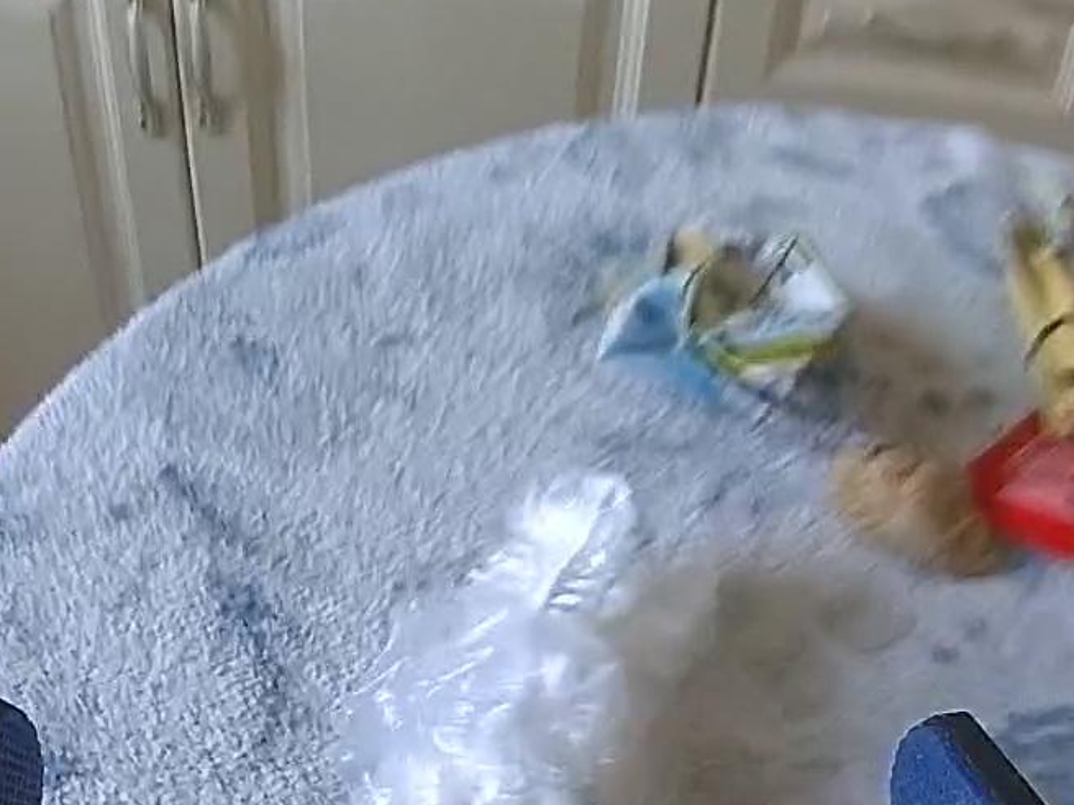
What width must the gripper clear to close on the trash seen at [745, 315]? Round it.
~4 cm
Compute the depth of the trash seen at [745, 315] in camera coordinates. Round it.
~22 cm
